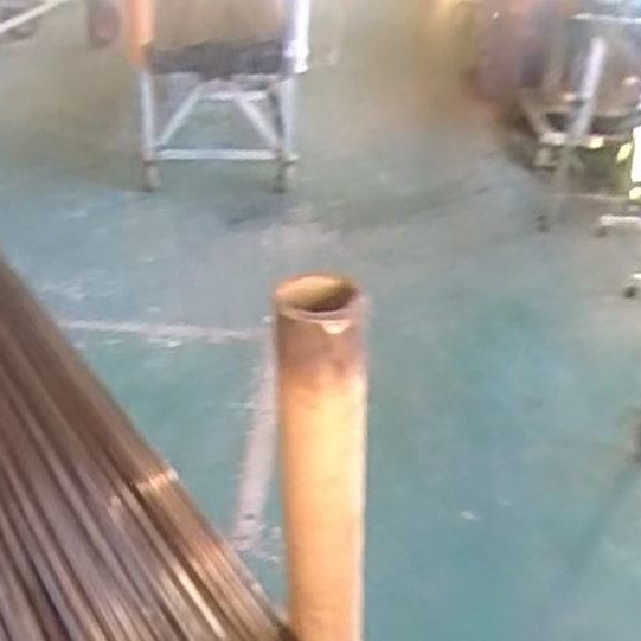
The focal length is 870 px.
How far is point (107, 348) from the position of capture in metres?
2.528

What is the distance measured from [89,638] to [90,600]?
0.223 ft

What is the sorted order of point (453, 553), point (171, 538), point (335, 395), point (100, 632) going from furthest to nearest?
point (453, 553) > point (171, 538) > point (100, 632) > point (335, 395)

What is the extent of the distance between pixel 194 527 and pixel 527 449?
4.236 feet

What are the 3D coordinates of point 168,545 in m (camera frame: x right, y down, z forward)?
(-0.199, 0.296, 1.153)

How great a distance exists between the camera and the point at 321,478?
868 mm

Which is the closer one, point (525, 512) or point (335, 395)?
point (335, 395)

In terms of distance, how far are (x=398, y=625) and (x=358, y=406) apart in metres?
1.110

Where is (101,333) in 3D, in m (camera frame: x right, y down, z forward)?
(-0.639, 0.038, 2.558)

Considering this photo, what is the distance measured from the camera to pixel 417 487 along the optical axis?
2.103 m

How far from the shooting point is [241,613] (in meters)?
1.061

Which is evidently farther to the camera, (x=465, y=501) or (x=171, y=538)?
(x=465, y=501)

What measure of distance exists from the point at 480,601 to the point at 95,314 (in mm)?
1452

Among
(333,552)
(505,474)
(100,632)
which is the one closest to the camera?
(333,552)

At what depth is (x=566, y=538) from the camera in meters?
2.004

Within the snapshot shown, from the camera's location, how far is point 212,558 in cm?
114.3

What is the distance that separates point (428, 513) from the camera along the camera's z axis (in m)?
2.030

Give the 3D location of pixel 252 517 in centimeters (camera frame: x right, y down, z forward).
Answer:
(-15.8, 46.3, 205.7)

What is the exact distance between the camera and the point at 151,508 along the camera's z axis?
3.940ft

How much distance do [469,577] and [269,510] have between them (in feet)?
1.651

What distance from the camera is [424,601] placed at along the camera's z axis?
1.839 metres

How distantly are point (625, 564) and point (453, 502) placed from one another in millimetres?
406

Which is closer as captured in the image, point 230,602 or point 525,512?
point 230,602
